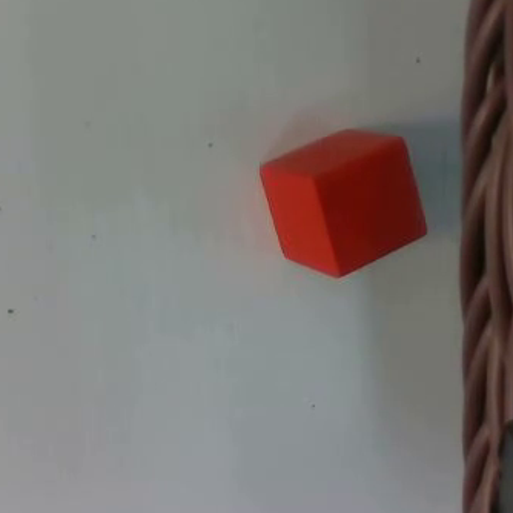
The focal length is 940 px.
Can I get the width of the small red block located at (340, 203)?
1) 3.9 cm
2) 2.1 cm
1
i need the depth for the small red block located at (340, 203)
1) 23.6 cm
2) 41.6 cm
1
